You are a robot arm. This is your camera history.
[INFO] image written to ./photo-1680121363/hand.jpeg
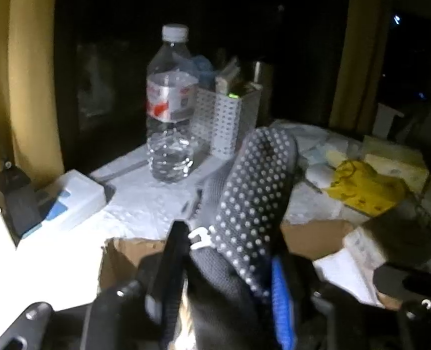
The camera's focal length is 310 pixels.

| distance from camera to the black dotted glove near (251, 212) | 11 centimetres |
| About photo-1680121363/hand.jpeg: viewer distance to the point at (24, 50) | 23 centimetres |
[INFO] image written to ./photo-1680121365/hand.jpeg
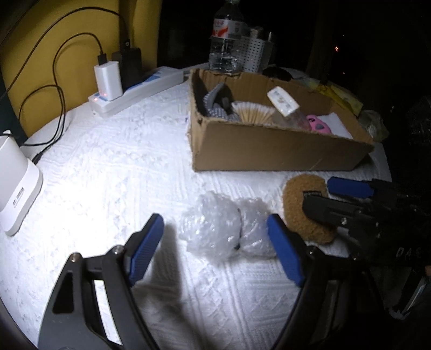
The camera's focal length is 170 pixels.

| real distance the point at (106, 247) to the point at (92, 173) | 8 centimetres |
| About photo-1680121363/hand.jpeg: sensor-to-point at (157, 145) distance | 43 centimetres |
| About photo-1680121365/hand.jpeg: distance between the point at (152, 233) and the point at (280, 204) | 12 centimetres |
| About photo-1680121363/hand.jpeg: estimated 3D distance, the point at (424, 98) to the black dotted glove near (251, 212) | 167 centimetres |
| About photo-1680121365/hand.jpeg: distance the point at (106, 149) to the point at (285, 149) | 20 centimetres |
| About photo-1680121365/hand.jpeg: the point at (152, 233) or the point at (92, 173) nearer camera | The point at (152, 233) |
